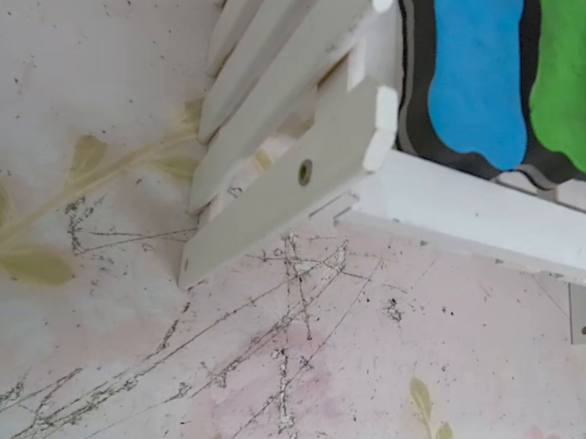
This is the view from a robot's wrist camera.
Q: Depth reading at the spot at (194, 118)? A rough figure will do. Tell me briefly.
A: Around 286 mm.
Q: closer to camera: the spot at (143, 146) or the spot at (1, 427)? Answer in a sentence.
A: I'd say the spot at (1, 427).
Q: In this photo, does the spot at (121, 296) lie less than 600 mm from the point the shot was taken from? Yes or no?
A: Yes
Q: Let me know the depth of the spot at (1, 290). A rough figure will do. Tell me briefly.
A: Estimated at 231 mm.
